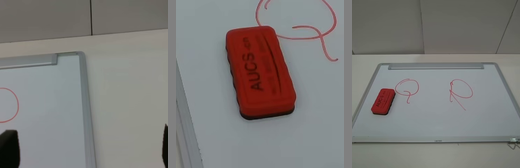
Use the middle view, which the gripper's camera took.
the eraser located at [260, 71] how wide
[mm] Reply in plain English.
That'd be about 59 mm.

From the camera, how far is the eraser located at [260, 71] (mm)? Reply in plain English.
Close to 433 mm.

